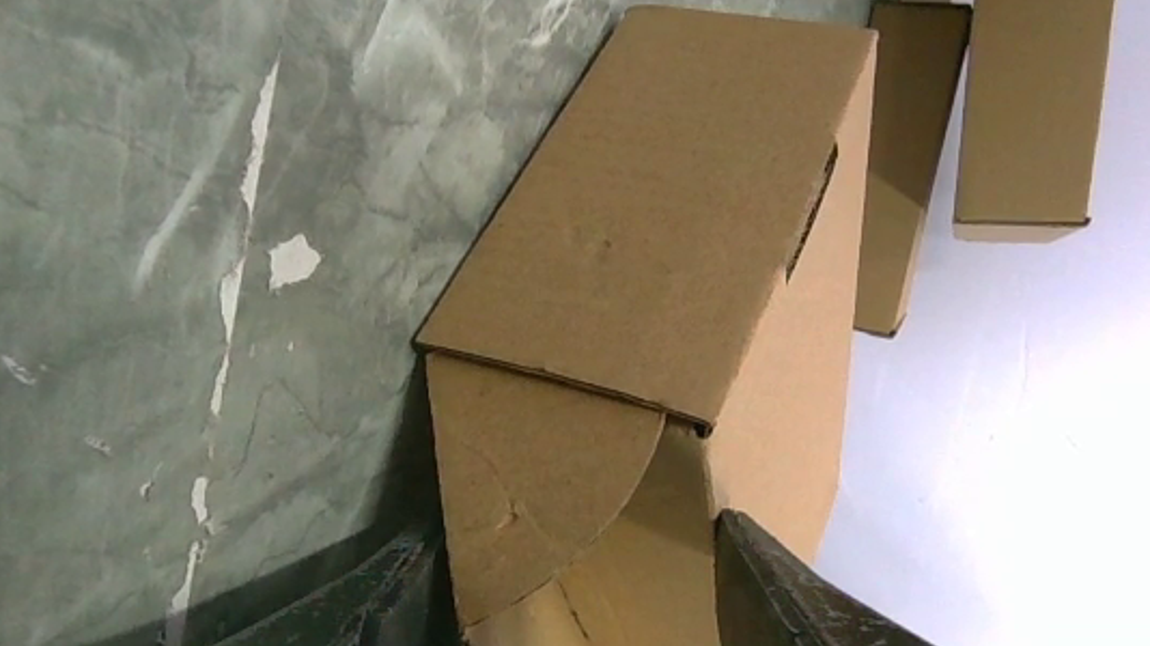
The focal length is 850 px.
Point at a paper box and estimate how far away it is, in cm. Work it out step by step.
Position in the image: (924, 39)
Endpoints: (905, 312), (921, 4)
Apparent size = sqrt((921 - 905)^2 + (312 - 4)^2) = 308 px
Actual size ≈ 17.2 cm
Depth = focal length * actual size / apparent size = 850 * 17.2 / 308 = 47.5 cm
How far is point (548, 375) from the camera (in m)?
0.126
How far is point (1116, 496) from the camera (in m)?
0.628
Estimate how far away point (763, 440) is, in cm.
14.8
